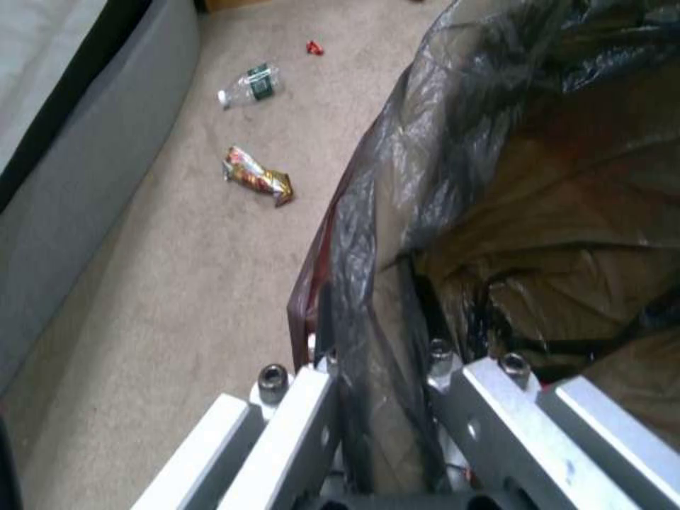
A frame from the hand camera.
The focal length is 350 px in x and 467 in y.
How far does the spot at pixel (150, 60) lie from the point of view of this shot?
0.905 meters
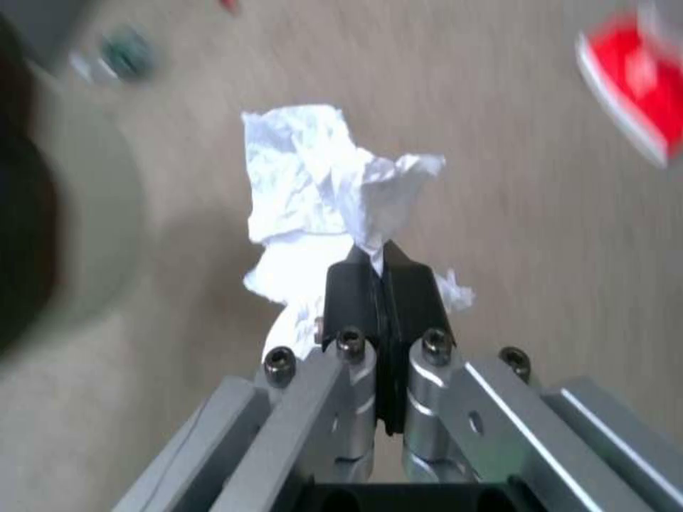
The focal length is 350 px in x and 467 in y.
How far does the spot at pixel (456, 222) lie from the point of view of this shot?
0.491 meters
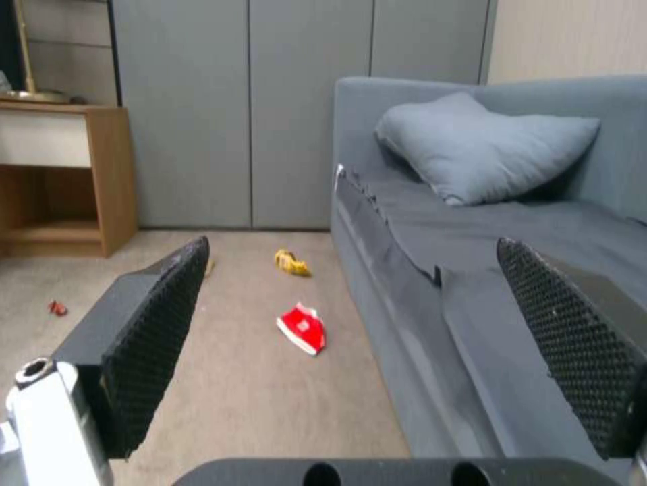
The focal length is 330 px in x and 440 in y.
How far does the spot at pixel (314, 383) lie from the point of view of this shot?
0.811 meters
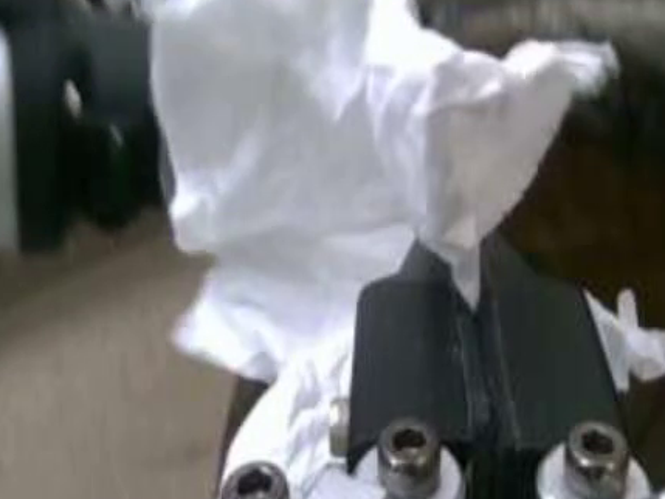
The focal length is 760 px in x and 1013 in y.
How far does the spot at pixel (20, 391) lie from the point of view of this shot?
0.855 meters
